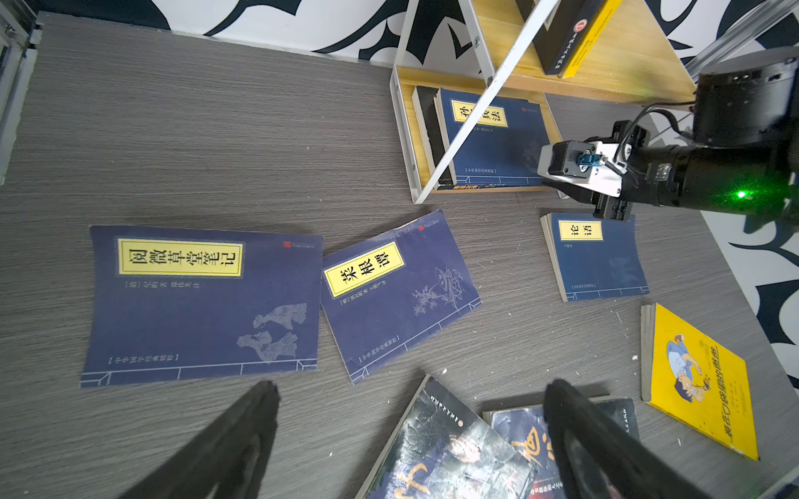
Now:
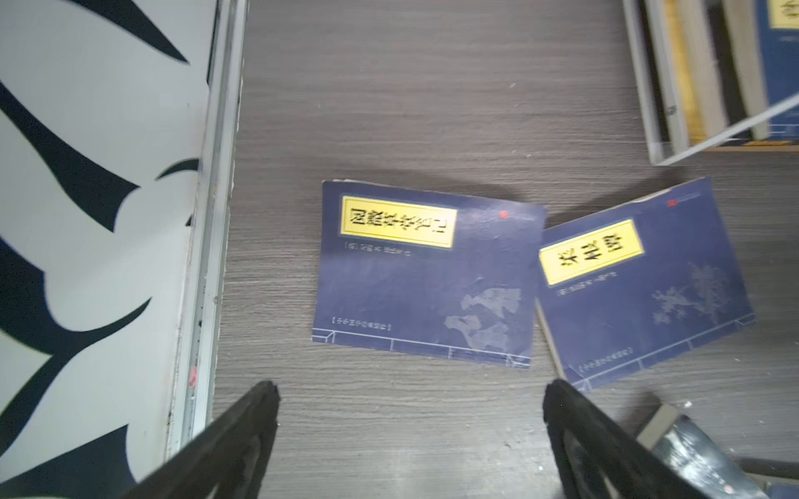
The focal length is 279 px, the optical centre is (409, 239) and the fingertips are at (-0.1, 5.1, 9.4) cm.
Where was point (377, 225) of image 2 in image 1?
[161, 262]
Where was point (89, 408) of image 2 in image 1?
out of view
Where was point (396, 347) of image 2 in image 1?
[184, 375]
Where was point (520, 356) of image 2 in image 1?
[308, 359]
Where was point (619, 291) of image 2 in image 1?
[388, 294]
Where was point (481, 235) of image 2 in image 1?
[268, 262]
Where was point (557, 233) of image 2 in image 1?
[339, 256]
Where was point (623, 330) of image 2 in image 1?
[392, 324]
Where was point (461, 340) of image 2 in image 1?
[253, 355]
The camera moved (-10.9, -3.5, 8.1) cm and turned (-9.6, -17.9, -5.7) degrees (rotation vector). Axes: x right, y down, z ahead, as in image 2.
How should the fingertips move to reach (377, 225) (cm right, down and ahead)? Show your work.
Same point in image 1: (161, 262)
Lens distortion: small
With the camera's turn undone = (161, 262) rotated by (9.6, 17.9, 5.7) degrees = (287, 198)
Disparity in x = 287 − 377 = -90 px
Pixels from centre = 287 − 409 = -122 px
Depth = (focal length × move right − pixels from centre × move ahead) ÷ disparity = (279 × (-10.9) − (-122) × 8.1) ÷ (-90) = (-3041.1 − (-988.2)) ÷ (-90) = -2052.9 ÷ (-90) = 22.8 cm
Right of the camera = (x − centre x) × depth ÷ focal length = (377 − 409) × 22.8 ÷ 279 = -2.6 cm
Down from the camera = (y − centre y) × depth ÷ focal length = (225 − 239) × 22.8 ÷ 279 = -1.1 cm
Offset = (right, down, depth) − fingertips = (-2.6, -1.1, 22.8) − (-0.1, 5.1, 9.4) = (-2.5, -6.2, 13.4) cm
If I closed now, would that point be between the fingertips? no
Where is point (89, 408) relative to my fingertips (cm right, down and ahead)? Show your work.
Same point in image 1: out of view, so can't triangulate
Estimated depth ≈ 20.6 cm
Right of the camera ≈ -23.6 cm
Down from the camera ≈ 11.7 cm
Offset = (right, down, depth) − fingertips = (-23.6, 11.7, 20.6) − (-0.1, 5.1, 9.4) = (-23.5, 6.6, 11.2) cm
If I closed now, would that point be between the fingertips? no
